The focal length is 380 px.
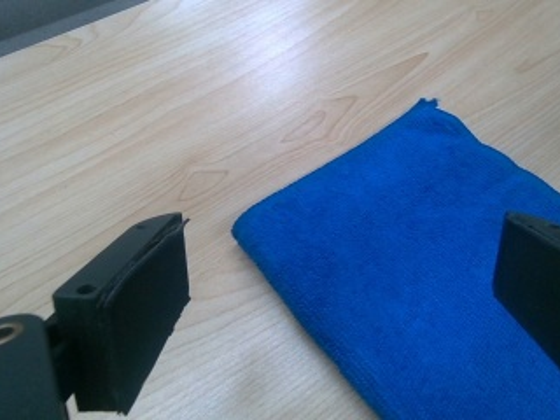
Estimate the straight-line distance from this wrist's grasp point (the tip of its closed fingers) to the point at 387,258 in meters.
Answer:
0.08

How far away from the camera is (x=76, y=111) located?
0.812ft

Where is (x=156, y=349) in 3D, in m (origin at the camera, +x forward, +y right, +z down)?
(0.081, -0.026, 0.029)

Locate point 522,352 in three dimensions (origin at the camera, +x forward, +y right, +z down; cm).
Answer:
(15.8, 10.5, 6.2)

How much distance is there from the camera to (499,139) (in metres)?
0.22

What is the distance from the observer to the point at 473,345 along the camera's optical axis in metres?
0.16

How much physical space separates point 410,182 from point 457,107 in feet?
0.24

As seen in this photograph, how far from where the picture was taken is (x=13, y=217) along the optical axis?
0.21 meters

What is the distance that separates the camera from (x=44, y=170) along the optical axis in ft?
0.73

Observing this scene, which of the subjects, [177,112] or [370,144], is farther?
[177,112]

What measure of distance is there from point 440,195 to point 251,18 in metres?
0.20

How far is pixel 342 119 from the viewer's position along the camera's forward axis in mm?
236

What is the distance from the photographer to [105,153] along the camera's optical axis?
229mm

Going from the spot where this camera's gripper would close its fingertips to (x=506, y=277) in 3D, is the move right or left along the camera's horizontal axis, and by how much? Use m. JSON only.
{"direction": "right", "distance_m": 0.039}

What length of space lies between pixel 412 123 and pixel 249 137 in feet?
0.32

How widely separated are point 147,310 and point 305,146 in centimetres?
16.4

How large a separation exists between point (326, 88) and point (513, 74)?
5.17 inches

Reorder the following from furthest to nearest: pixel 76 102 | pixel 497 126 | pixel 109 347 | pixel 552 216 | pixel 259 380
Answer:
pixel 76 102, pixel 497 126, pixel 552 216, pixel 259 380, pixel 109 347

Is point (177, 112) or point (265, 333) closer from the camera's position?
point (265, 333)

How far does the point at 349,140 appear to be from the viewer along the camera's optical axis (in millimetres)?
226

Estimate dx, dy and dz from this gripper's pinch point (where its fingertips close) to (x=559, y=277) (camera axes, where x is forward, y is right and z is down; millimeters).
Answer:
(-40, 40, 6)

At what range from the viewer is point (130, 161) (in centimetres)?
22.4

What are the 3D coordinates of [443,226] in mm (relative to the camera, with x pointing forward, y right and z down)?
(191, 84, 9)

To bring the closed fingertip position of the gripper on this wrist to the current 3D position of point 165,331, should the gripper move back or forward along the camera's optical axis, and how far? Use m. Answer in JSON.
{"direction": "back", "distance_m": 0.028}

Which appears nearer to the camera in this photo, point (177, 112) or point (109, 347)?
point (109, 347)

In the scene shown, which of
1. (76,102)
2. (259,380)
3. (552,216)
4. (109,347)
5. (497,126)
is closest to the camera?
(109,347)

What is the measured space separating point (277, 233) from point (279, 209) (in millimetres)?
12
